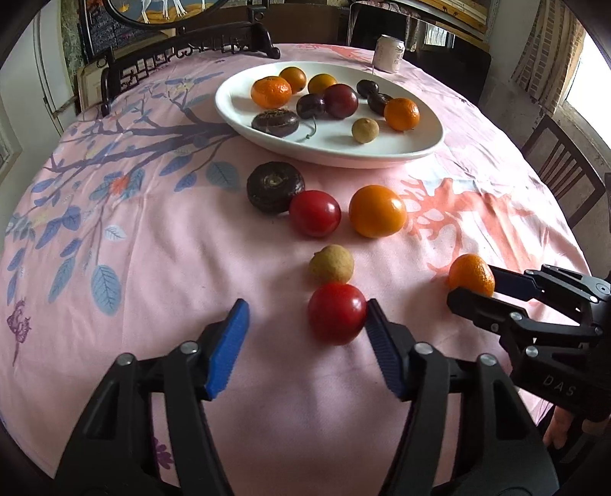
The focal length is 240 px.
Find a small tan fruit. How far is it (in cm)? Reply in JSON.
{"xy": [331, 263], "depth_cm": 12.2}
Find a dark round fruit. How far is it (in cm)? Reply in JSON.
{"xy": [275, 190], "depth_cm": 15.1}
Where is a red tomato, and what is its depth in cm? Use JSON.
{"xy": [336, 318], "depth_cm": 10.4}
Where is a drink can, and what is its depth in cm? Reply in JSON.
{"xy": [389, 53], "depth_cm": 36.2}
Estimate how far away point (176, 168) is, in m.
0.181
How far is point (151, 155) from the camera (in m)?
0.191
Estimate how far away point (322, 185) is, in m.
0.182
